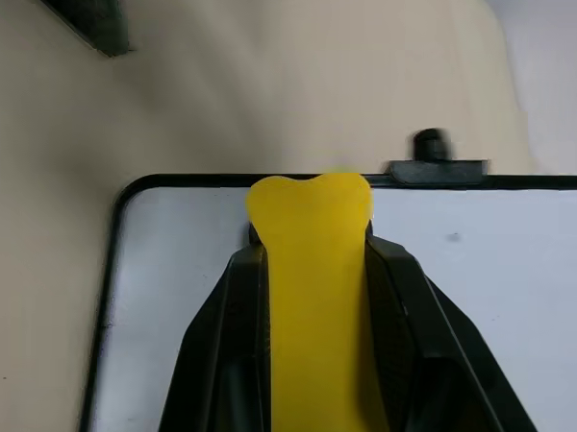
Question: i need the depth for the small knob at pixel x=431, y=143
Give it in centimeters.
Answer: 11.8 cm

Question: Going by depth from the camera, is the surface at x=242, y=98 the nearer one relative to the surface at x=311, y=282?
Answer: no

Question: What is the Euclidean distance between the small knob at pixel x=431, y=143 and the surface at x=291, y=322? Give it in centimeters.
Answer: 7.1 cm

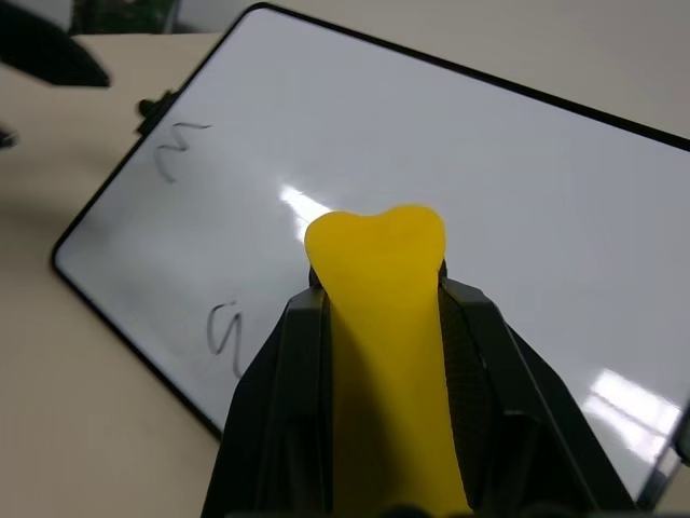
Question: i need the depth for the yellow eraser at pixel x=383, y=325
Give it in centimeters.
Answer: 9.0 cm

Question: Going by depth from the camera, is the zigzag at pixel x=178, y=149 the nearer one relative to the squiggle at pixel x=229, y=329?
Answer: no

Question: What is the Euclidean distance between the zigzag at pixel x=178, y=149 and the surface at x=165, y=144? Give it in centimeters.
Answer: 1.0 cm

